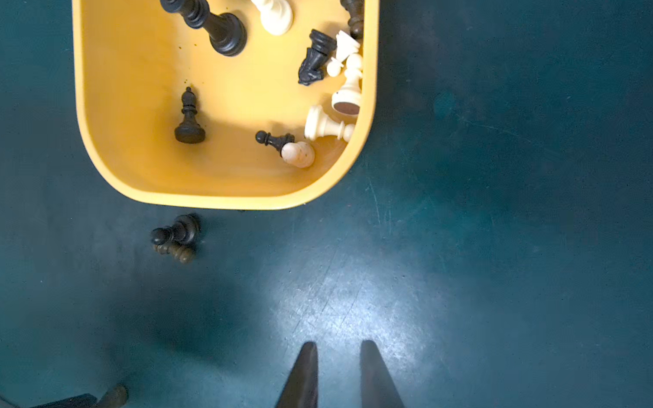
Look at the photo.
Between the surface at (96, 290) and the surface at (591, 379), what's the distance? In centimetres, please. 37.0 cm
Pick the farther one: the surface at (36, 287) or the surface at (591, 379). the surface at (36, 287)
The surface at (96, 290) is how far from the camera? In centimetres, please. 26.1 cm
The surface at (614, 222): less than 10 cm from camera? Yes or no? no
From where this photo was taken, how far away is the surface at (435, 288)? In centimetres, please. 18.9 cm
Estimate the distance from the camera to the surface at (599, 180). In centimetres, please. 16.3 cm
